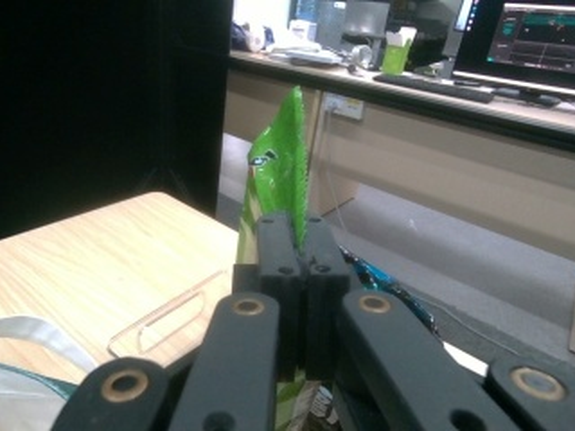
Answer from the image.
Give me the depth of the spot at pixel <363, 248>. Approx. 188 cm
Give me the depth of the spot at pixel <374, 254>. Approx. 185 cm
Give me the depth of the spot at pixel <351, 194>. Approx. 225 cm
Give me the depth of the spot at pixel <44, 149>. Approx. 120 cm
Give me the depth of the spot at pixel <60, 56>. Approx. 116 cm
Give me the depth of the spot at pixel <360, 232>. Approx. 201 cm
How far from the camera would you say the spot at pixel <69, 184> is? Approx. 131 cm
